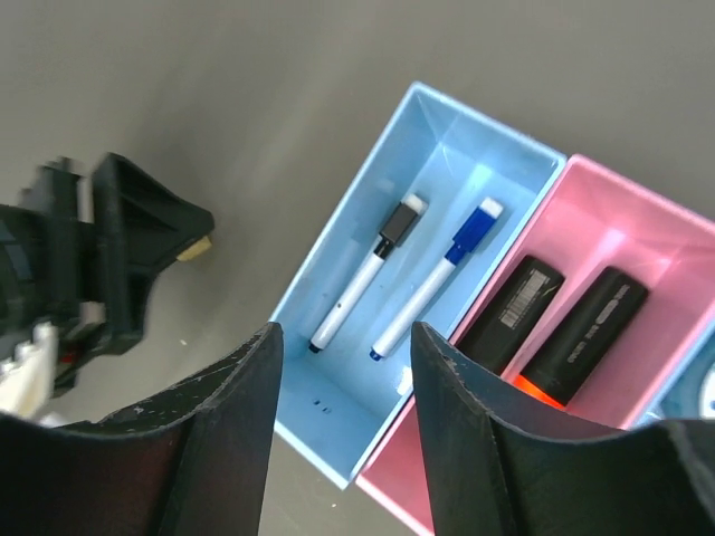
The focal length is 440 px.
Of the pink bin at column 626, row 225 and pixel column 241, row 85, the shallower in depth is the pink bin at column 626, row 225.
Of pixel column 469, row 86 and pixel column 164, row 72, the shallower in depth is pixel column 469, row 86.
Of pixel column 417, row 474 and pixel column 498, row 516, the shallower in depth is pixel column 498, row 516.
